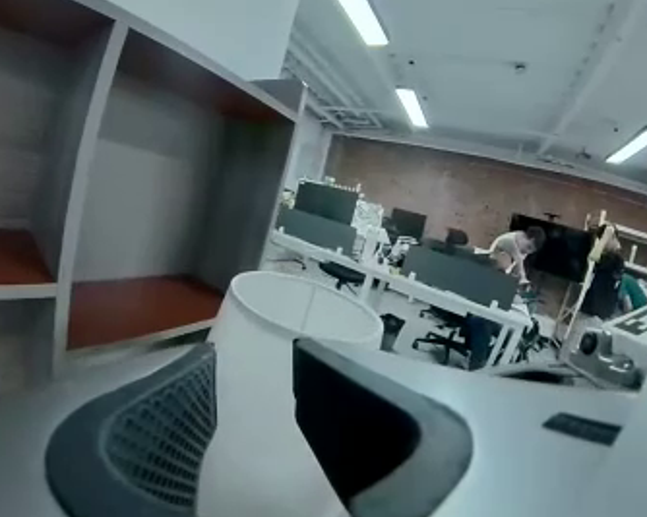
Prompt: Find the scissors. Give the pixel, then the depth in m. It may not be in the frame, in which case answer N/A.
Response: N/A

